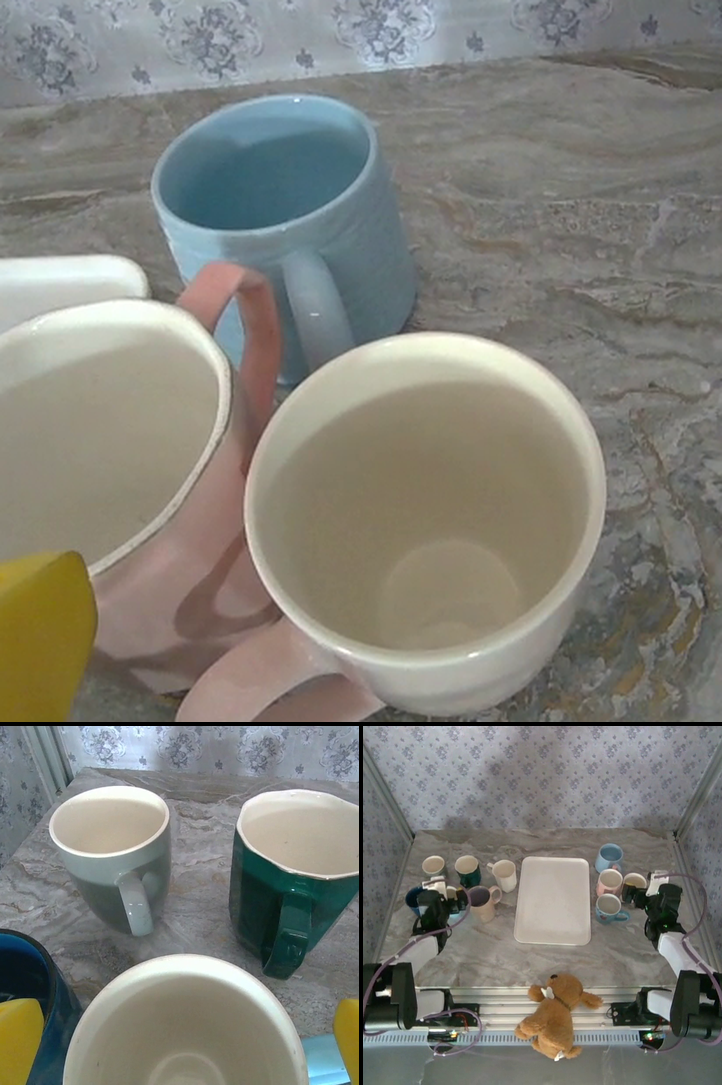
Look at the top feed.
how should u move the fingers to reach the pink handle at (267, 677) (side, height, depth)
3.3cm left, 5.6cm down and 2.7cm forward

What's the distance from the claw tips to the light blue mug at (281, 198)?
25.4cm

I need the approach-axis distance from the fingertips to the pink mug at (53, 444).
9.1cm

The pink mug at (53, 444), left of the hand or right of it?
Left

